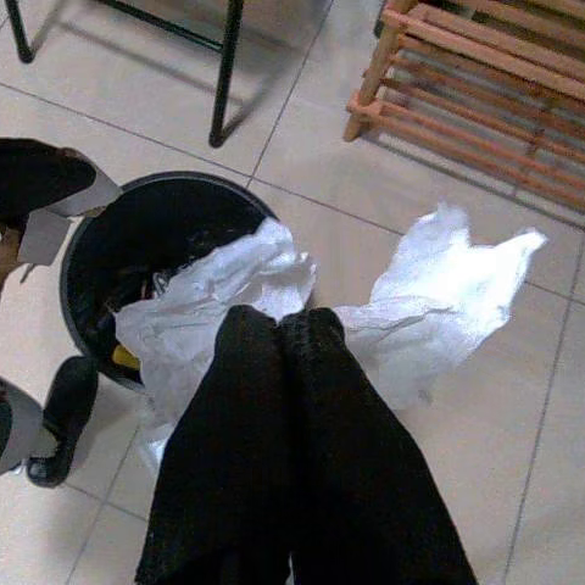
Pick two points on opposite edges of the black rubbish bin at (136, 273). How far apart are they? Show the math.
Real size ≈ 22.7 cm
Endpoints: (78, 348), (212, 175)
Size in the image = √((212 − 78)² + (348 − 175)²) = 219 px
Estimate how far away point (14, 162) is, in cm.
20.2
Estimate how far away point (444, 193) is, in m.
0.799
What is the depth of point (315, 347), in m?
0.077
